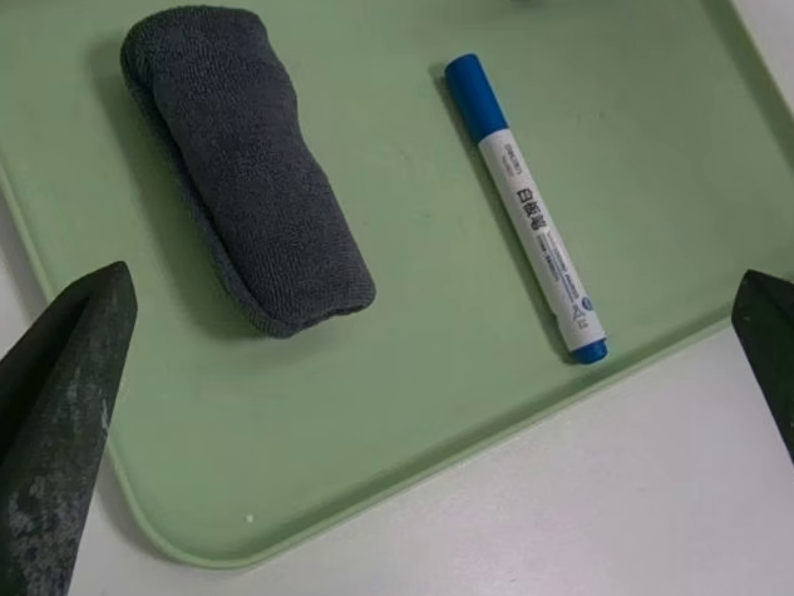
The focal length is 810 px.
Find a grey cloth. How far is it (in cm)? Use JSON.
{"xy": [205, 74], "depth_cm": 28.3}
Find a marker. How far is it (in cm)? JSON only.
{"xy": [467, 80], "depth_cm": 35.5}
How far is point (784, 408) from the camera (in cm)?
11.0
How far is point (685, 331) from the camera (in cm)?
37.5
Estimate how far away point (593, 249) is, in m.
0.37
